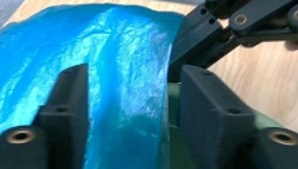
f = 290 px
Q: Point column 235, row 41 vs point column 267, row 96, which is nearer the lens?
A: point column 235, row 41
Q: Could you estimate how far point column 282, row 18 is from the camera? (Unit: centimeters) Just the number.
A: 13.2
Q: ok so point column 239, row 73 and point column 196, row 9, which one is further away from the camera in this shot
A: point column 239, row 73
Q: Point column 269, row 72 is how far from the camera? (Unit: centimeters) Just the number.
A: 38.9
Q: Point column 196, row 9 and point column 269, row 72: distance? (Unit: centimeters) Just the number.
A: 27.5
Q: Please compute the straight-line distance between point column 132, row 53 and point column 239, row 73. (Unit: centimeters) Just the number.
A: 27.4
